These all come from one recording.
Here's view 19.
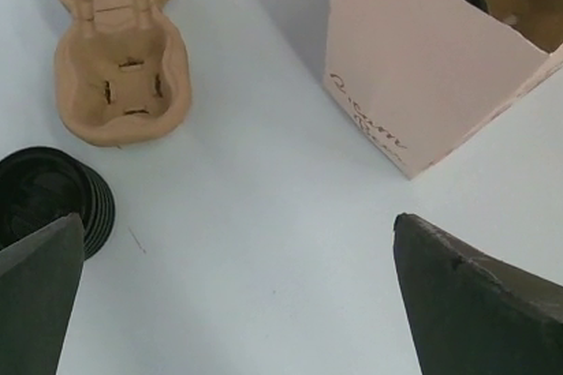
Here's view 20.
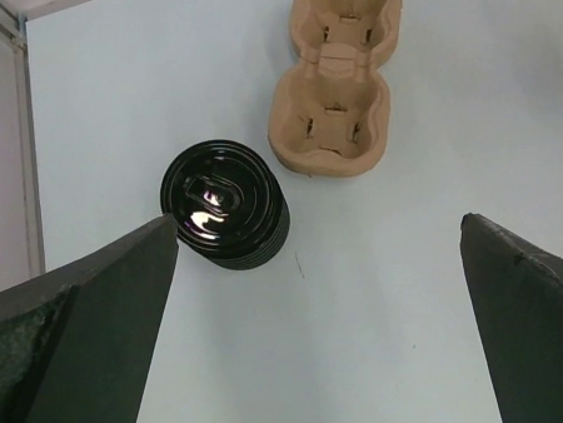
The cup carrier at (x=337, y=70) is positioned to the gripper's right.
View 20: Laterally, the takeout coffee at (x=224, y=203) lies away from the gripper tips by 7.6 centimeters to the left.
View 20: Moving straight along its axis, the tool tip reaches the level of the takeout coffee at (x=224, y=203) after 14.7 centimeters.
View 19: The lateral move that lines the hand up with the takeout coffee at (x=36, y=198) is 15.7 centimeters to the left.
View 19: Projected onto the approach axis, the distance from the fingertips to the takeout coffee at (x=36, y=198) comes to 16.1 centimeters.
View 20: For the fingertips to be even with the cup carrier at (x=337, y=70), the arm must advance 27.2 centimeters.
